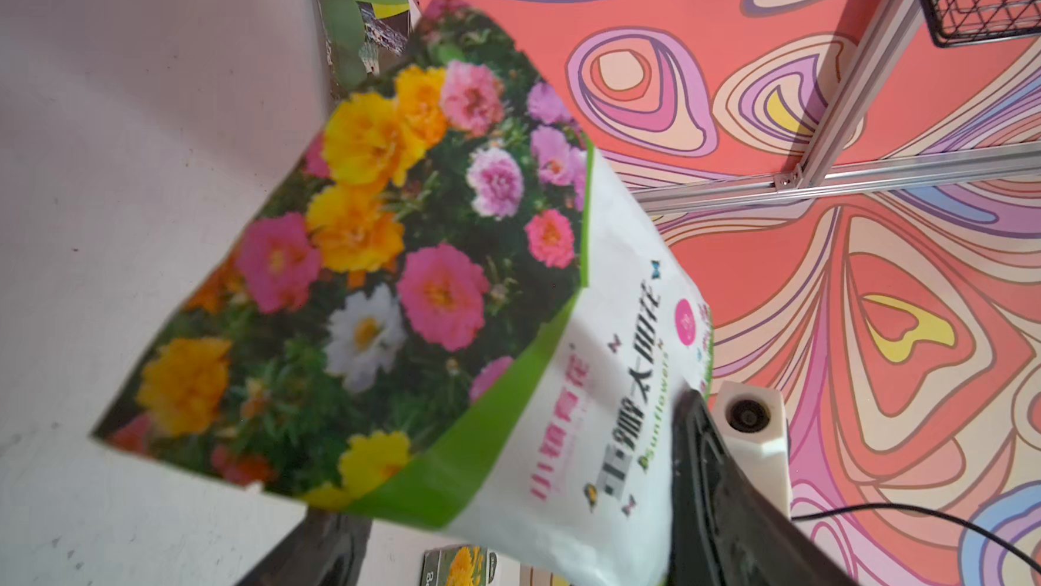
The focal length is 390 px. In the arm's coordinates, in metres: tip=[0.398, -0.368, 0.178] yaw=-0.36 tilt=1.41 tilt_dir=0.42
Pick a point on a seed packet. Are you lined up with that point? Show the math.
Seed packet: at (399, 264)
Where the gripper would land if it went straight down: (69, 470)
Gap right in the image ≈ -0.038 m, ignoring height (the point only appears right of the landing spot because of the viewpoint)
Gap up in the image ≈ 0.044 m
Image right, in the arm's axes = (cos(yaw), sin(yaw)) = (cos(-0.36), sin(-0.36)) = (0.936, -0.352)
Image up, in the arm's axes = (-sin(yaw), cos(yaw)) = (0.352, 0.936)
Move = gap right × image right + gap up × image up = -0.038 × (0.936, -0.352) + 0.044 × (0.352, 0.936) = (-0.020, 0.055) m
New position = tip + move = (0.398, -0.368) + (-0.020, 0.055) = (0.378, -0.313) m
Length of the move = √((-0.020)² + 0.055²) = 0.059 m
Lined up (within 0.02 m)? 0.059 ≥ 0.02, so no
